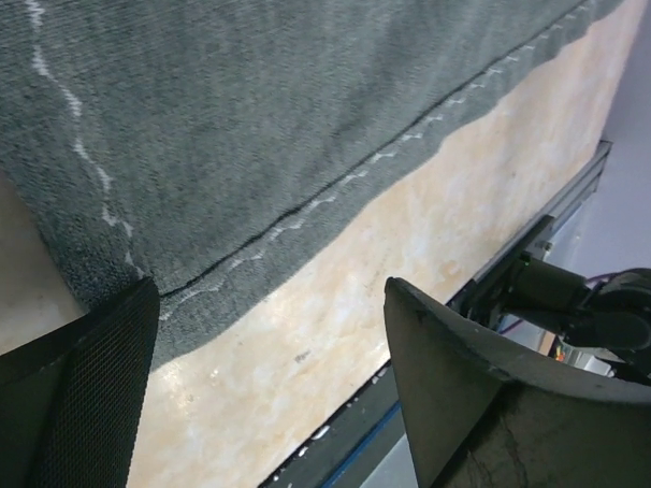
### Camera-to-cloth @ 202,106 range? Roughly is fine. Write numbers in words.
One hundred forty-four millimetres

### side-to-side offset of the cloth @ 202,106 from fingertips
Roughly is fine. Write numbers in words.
Left twenty-two millimetres

